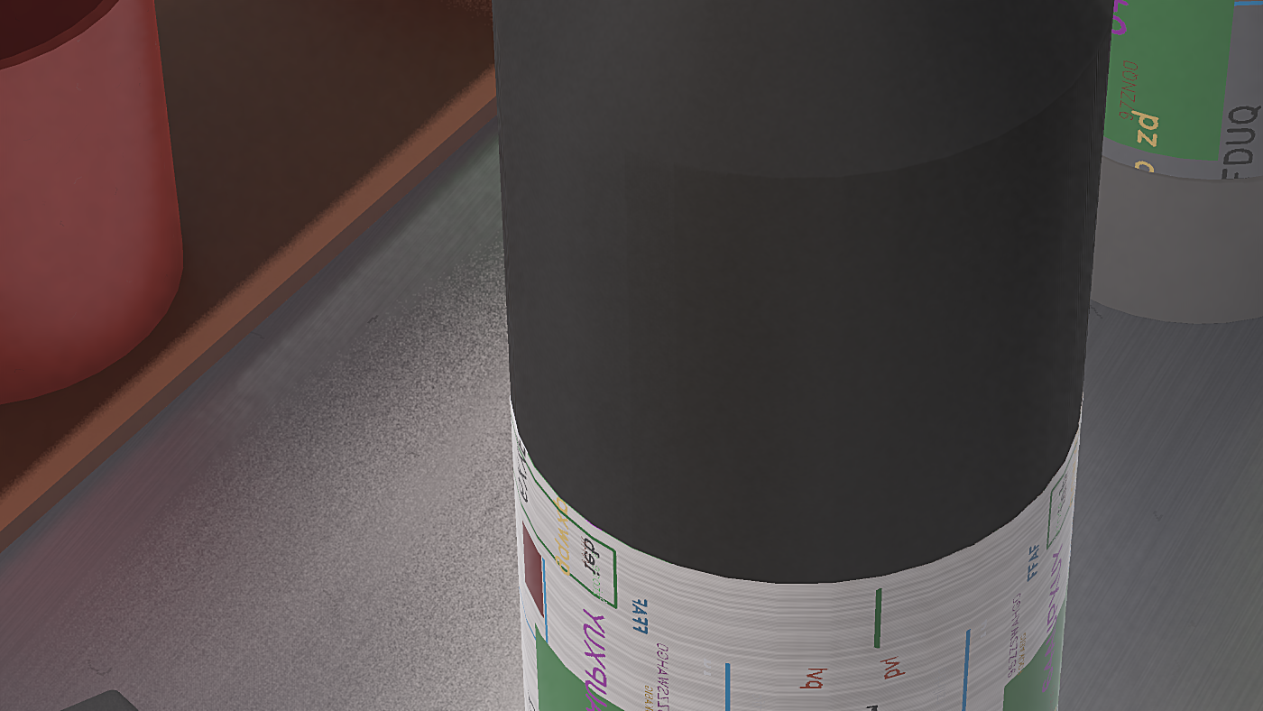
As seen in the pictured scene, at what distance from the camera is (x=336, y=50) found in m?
0.934

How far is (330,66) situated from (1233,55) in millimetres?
219

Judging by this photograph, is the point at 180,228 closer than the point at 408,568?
No

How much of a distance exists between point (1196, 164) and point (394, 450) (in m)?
0.176

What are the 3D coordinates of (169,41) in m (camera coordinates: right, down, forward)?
(-0.106, -0.072, 0.938)

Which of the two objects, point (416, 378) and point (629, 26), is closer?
point (629, 26)

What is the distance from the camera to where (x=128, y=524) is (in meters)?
0.828

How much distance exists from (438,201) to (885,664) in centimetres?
31.4

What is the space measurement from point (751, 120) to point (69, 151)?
0.301 metres

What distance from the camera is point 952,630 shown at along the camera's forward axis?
611 millimetres

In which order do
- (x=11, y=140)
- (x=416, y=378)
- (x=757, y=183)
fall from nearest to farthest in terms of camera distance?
1. (x=757, y=183)
2. (x=11, y=140)
3. (x=416, y=378)

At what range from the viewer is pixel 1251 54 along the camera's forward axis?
32.27 inches

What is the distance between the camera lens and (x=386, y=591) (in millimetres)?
813

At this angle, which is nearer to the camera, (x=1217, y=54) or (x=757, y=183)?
(x=757, y=183)

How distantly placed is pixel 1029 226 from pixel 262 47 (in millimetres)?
399

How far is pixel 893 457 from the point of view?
58.1 centimetres

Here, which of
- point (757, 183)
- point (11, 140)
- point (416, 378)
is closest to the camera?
point (757, 183)

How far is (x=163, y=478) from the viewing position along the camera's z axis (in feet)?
2.749

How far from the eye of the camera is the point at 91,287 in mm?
839

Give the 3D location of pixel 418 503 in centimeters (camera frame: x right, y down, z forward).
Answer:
(-4.4, 3.0, 83.1)

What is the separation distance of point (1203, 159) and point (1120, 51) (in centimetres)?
3.0

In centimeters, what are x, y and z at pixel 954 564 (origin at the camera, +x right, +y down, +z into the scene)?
(4.8, 3.1, 60.1)

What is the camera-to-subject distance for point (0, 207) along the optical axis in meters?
0.813
